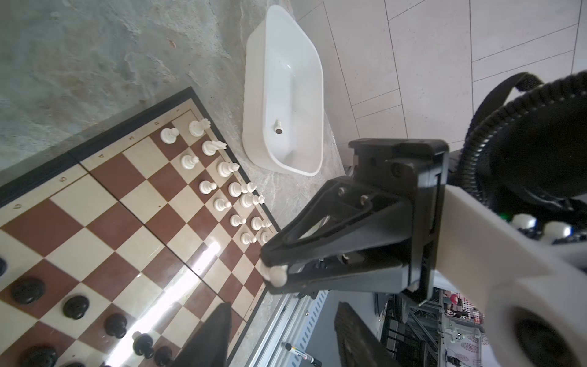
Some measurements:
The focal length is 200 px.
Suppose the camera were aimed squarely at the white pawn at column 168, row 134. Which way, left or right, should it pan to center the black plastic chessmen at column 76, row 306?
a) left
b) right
a)

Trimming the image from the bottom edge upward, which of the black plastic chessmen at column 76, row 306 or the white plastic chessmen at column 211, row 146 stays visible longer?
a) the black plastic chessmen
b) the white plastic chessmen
b)

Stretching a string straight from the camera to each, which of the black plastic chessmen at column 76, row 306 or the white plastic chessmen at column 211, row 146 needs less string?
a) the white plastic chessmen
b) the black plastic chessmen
b)

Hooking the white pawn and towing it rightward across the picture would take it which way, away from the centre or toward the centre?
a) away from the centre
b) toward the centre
b)

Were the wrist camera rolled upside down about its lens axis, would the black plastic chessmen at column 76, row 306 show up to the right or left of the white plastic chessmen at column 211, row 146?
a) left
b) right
b)

